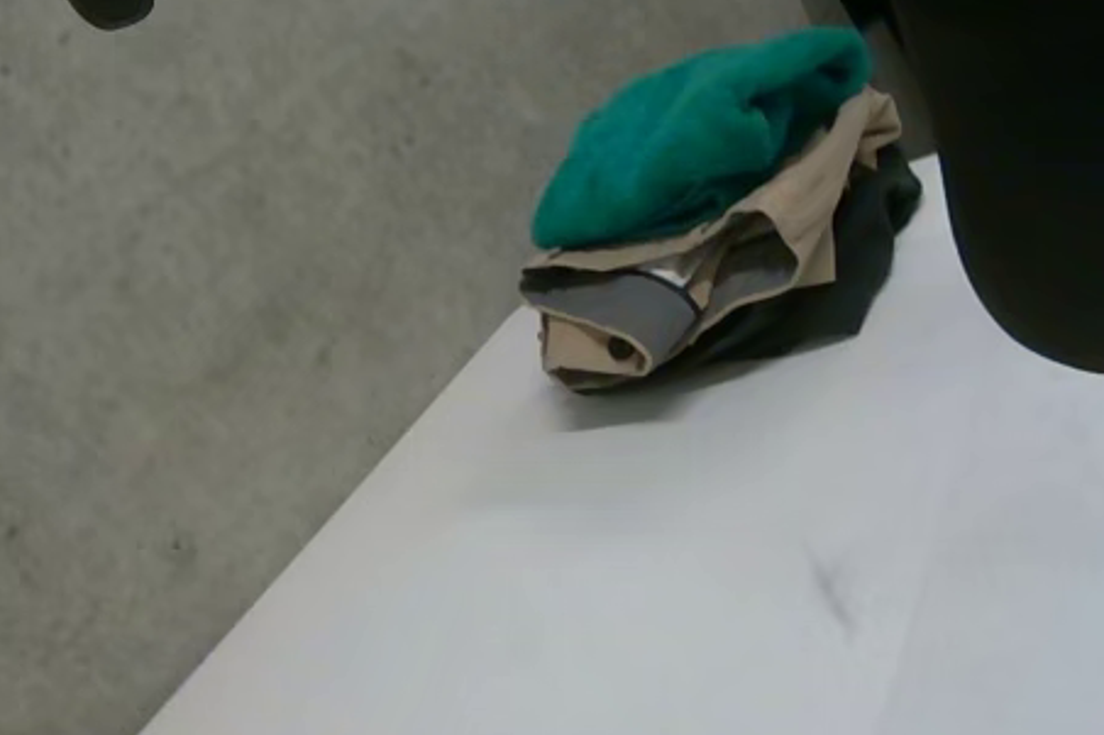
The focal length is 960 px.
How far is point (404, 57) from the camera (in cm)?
100.8
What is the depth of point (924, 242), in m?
0.59
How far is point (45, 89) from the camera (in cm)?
75.1
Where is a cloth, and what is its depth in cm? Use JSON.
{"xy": [624, 306], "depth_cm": 57.9}
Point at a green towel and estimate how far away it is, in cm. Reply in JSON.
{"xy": [699, 130], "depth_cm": 56.0}
